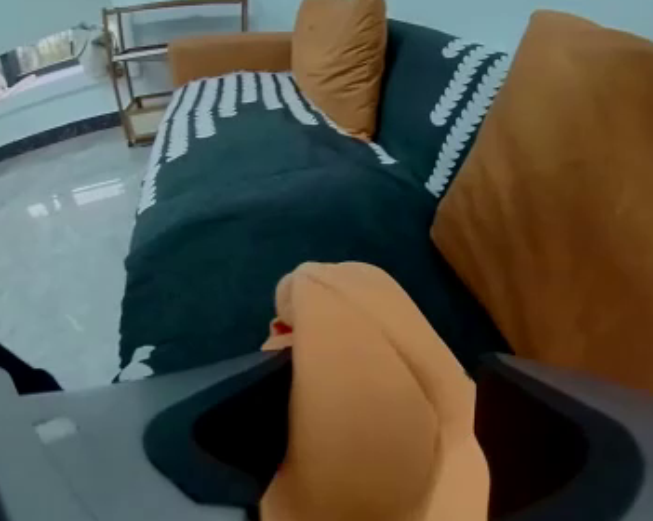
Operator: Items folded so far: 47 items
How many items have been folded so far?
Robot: So far, 47 items have been folded.
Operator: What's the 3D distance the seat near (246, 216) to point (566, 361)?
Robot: 458 mm
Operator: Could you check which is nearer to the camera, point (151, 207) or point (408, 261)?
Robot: point (408, 261)
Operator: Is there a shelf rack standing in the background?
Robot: Yes, a rack with several shelves stands in the background.
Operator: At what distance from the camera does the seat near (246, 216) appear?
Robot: 448 mm
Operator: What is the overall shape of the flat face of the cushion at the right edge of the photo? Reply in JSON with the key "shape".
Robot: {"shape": "square"}
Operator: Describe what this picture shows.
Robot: A gripper holds a piece of orange-tan fabric in front of a sofa with a dark cover and orange-brown cushions, in a room with a shiny pale floor.
